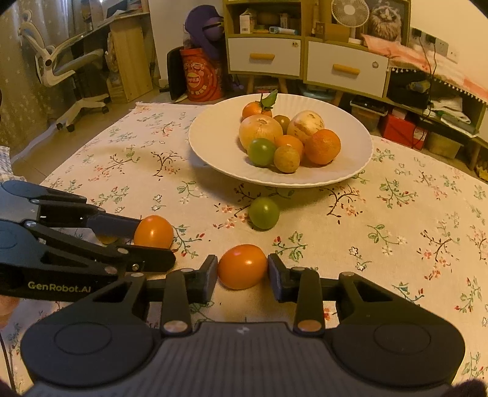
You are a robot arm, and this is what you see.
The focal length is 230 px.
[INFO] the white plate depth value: 26.3cm.
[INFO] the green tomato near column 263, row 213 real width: 2.7cm.
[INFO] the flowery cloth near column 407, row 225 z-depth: 17.9cm.
